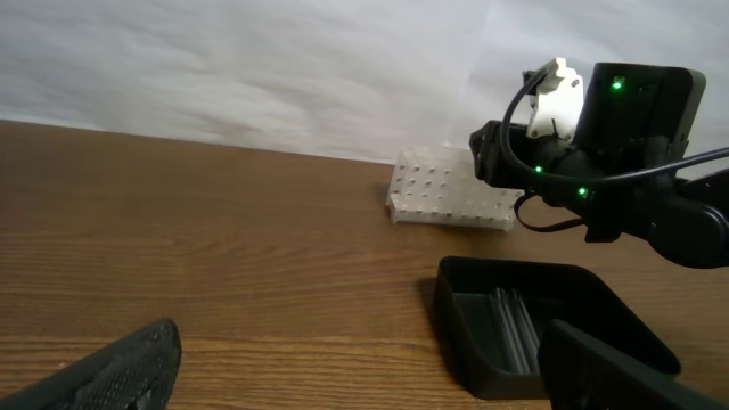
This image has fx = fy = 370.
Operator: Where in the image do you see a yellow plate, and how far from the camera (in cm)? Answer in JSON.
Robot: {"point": null, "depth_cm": null}
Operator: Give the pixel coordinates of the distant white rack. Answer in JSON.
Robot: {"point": [450, 194]}
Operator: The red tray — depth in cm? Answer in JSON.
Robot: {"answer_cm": null}
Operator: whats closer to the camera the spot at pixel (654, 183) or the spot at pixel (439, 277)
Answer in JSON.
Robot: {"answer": "spot at pixel (654, 183)"}
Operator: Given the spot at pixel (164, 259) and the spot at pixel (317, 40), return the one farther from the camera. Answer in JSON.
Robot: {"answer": "spot at pixel (317, 40)"}
